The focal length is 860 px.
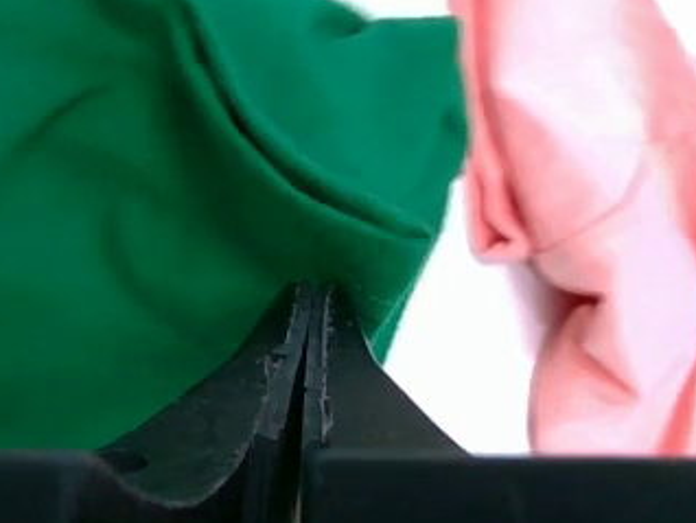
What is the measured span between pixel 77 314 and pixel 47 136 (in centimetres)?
3.4

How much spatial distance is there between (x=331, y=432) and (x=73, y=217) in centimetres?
9.5

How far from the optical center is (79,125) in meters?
0.16

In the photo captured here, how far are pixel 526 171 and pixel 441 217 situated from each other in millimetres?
59

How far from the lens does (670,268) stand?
30.0cm

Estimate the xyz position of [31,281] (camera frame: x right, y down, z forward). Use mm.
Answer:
(-58, 3, 157)

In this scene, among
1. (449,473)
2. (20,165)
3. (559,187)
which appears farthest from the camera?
(559,187)

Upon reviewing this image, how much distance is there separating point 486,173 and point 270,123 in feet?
0.38

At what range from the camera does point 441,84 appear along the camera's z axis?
0.714ft

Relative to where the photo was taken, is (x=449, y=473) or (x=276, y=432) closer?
(x=449, y=473)

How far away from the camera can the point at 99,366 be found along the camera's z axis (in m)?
0.17

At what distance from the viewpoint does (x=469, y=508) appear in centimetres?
3.3

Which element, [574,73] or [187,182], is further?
[574,73]

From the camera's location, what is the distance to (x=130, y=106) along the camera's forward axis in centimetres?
16.6

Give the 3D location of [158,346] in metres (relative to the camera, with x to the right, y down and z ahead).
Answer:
(-0.038, 0.017, 0.173)

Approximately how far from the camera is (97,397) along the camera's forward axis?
0.17m

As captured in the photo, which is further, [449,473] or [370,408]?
[370,408]

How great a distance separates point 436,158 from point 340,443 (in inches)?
5.70

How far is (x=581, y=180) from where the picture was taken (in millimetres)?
270

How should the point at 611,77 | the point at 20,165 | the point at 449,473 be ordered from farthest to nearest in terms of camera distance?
the point at 611,77, the point at 20,165, the point at 449,473

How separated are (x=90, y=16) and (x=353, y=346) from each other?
0.09m

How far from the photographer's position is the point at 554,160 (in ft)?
0.88

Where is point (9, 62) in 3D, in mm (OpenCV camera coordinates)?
(-61, -36, 153)
